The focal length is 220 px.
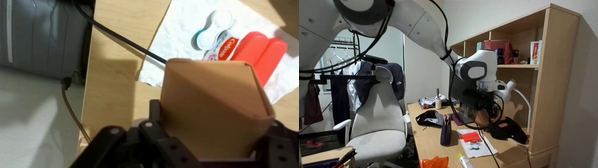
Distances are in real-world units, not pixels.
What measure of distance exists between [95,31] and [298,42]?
1.052 feet

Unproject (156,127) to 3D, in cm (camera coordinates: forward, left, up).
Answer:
(11.9, -0.4, -2.4)

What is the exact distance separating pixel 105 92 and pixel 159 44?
0.407 ft

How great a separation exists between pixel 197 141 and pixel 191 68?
50mm

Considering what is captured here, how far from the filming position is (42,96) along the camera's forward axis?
3.071 feet

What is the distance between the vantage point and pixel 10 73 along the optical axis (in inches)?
38.82

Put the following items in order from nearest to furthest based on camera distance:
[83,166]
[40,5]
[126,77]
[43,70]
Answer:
[83,166]
[126,77]
[40,5]
[43,70]

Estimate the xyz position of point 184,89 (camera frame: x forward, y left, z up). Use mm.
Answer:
(140, -23, -4)

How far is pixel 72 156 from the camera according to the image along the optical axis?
77.1 cm

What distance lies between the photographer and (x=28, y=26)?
2.831ft

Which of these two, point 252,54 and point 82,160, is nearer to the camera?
point 82,160

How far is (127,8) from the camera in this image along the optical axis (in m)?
0.31

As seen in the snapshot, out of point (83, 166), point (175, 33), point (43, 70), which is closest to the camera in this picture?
point (83, 166)

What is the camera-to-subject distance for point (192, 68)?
0.15 metres

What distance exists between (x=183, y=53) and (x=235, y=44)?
0.259ft

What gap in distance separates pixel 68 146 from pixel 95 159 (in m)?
0.77

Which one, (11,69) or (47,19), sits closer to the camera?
(47,19)

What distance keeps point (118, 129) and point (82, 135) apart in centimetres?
31.8

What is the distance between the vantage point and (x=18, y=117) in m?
0.82

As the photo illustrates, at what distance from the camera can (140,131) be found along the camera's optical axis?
0.394 ft

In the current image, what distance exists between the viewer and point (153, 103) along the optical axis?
153 mm

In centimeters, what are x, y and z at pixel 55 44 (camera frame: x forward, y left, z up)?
(90.6, 38.1, 15.9)

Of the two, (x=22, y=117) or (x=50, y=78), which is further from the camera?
(x=50, y=78)
